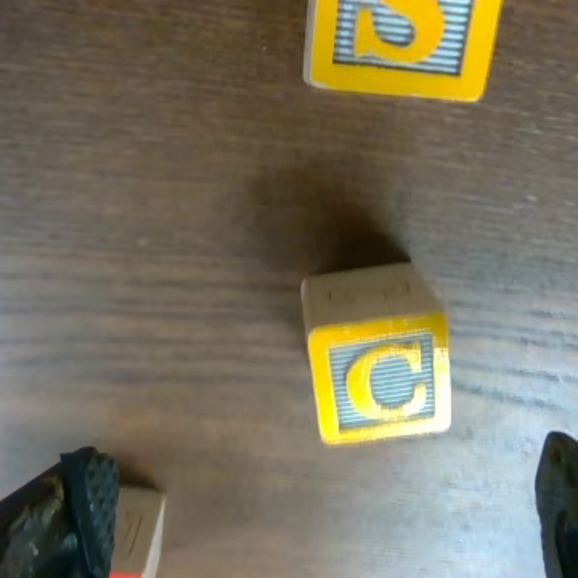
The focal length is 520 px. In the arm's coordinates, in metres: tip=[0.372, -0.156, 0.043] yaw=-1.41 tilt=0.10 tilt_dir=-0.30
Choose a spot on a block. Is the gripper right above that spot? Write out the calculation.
Block: at (374, 312)
Spot straight below the gripper: (297, 346)
Offset right in the picture ≈ 0.017 m
Offset up in the picture ≈ 0.022 m
Picture right, in the arm's axes = (cos(yaw), sin(yaw)) = (cos(-1.41), sin(-1.41)) = (0.160, -0.987)
Picture up, in the arm's axes = (-sin(yaw), cos(yaw)) = (0.987, 0.160)
Move = offset right × picture right + offset up × picture up = 0.017 × (0.160, -0.987) + 0.022 × (0.987, 0.160) = (0.024, -0.013) m
Target = tip + move = (0.372, -0.156) + (0.024, -0.013) = (0.396, -0.169) m
Distance to move = √(0.024² + (-0.013)²) = 0.027 m
Lined up (within 0.02 m)? 0.027 ≥ 0.02, so no
